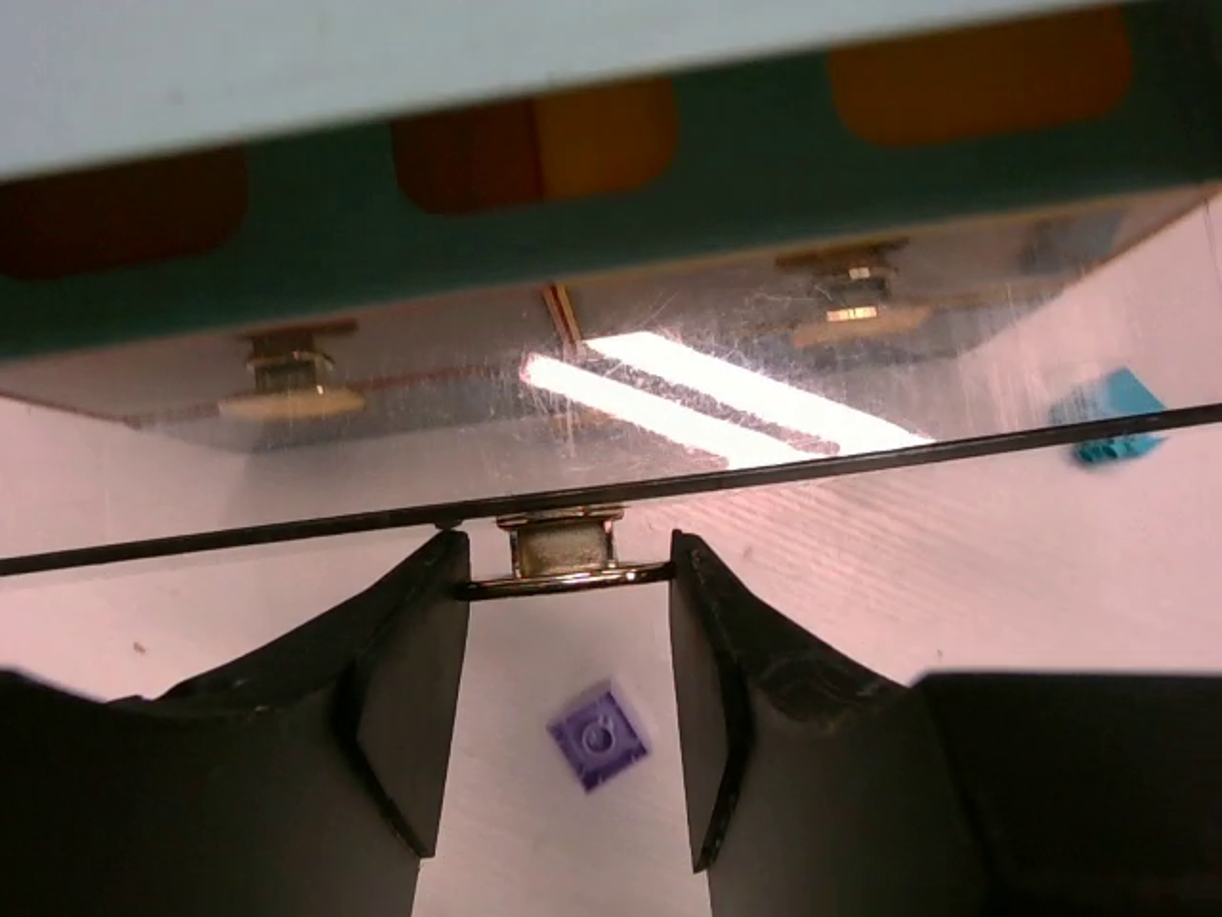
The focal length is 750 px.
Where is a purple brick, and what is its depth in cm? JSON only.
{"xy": [596, 734], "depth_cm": 30.5}
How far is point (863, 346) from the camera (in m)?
0.331
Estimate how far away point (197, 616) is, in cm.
33.8
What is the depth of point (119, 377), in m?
0.212
